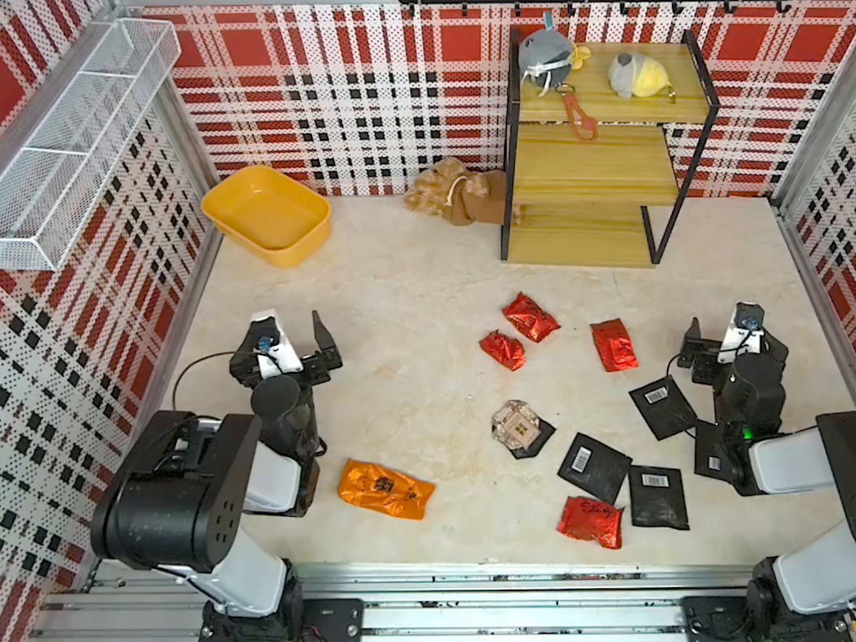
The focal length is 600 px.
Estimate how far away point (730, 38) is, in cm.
101.0
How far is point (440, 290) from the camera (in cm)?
109.3
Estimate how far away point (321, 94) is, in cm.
110.3
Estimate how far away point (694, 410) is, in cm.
94.4
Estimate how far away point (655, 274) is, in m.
1.127
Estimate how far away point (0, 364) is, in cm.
71.2
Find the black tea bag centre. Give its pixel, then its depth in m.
(598, 469), 0.885 m
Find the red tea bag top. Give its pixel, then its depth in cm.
(525, 315), 103.2 cm
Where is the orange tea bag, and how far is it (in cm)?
(393, 490), 85.3 cm
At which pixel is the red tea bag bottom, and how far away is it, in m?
(597, 520), 0.803 m
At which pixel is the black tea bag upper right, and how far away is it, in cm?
(662, 403), 94.8 cm
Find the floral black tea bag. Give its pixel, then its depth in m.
(519, 428), 0.919 m
